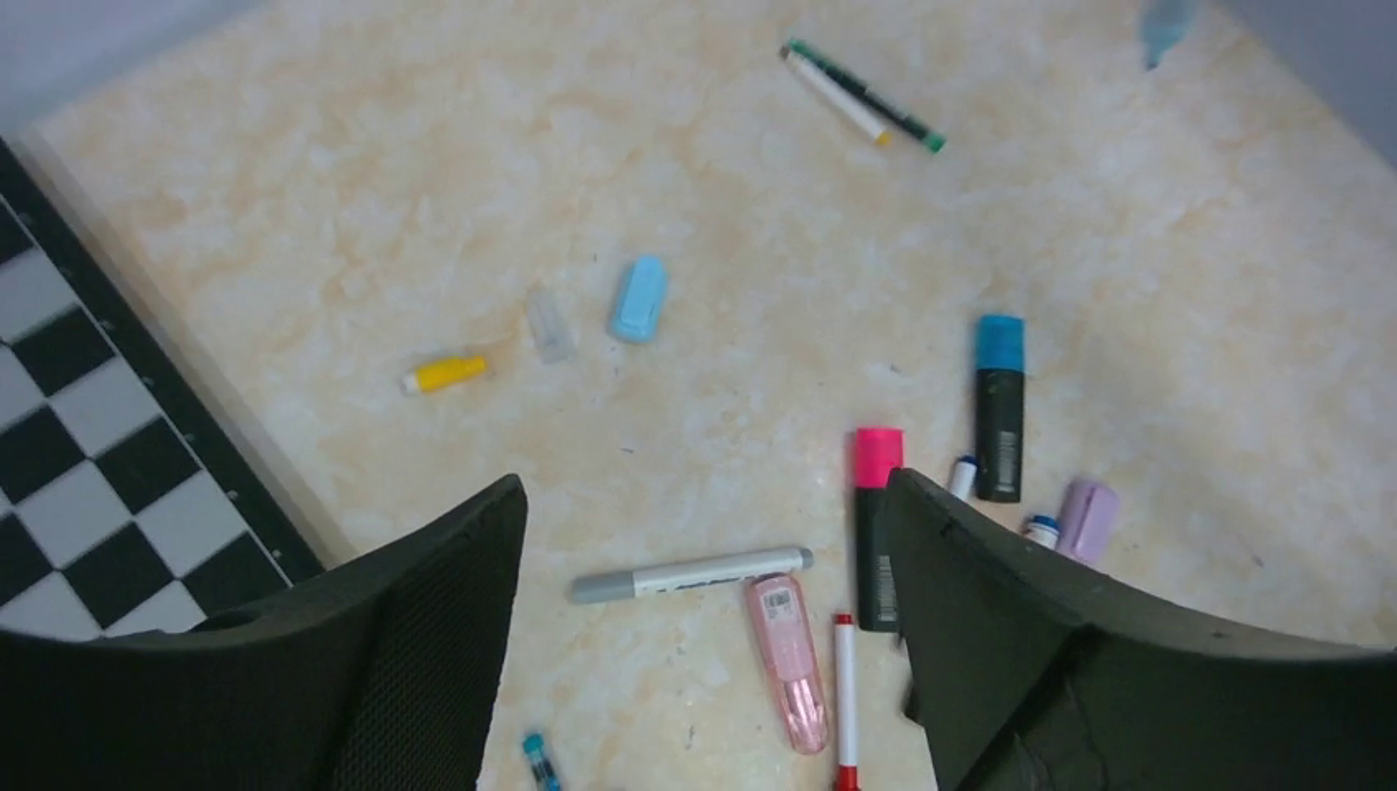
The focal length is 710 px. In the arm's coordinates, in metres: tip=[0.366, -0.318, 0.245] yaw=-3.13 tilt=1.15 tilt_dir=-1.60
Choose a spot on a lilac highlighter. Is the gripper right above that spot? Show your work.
Lilac highlighter: at (1089, 511)
Going straight down, the gripper lands at: (666, 556)
Error right in the picture ≈ 0.227 m
Error up in the picture ≈ 0.023 m
Picture right, in the arm's axes = (cos(yaw), sin(yaw)) = (cos(-3.13), sin(-3.13)) = (-1.000, -0.012)
Picture up, in the arm's axes = (-sin(yaw), cos(yaw)) = (0.012, -1.000)
Move = error right × picture right + error up × picture up = 0.227 × (-1.000, -0.012) + 0.023 × (0.012, -1.000) = (-0.227, -0.026) m
Goal = tip + move = (0.366, -0.318) + (-0.227, -0.026) = (0.139, -0.344) m
Length of the move = √((-0.227)² + (-0.026)²) = 0.228 m
Lined up (within 0.02 m)? 0.228 ≥ 0.02, so no
